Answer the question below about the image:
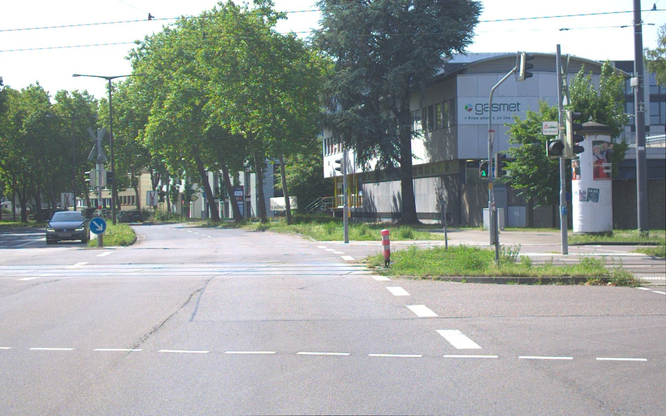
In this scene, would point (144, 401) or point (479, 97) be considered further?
point (479, 97)

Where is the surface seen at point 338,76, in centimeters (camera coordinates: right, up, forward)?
(44, 730, 6866)

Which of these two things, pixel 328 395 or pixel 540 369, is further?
pixel 540 369

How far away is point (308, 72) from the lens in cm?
6050

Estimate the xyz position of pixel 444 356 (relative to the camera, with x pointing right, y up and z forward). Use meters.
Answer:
(1.08, -1.45, 11.33)

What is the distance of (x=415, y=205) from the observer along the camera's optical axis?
68.8m

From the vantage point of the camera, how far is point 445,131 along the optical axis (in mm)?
70997

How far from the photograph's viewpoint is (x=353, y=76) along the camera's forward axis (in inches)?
2548

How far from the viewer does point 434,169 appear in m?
75.3

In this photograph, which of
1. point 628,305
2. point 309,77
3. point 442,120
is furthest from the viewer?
point 442,120

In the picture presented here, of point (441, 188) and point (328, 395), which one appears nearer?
point (328, 395)

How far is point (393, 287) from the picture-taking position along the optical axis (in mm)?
19417

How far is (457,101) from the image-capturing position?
69.4m

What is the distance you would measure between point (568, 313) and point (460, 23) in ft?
166

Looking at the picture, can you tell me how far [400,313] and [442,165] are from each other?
193 ft

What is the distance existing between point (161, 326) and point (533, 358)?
494cm

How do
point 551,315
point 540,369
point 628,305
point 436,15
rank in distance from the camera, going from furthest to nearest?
point 436,15 → point 628,305 → point 551,315 → point 540,369

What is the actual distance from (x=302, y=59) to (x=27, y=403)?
2162 inches

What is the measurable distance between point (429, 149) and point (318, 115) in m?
9.75

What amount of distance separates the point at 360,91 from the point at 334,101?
7.47ft

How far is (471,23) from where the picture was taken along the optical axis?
66.8 meters

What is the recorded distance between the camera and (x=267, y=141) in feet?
237

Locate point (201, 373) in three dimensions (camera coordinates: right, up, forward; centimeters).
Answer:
(-113, -147, 1033)
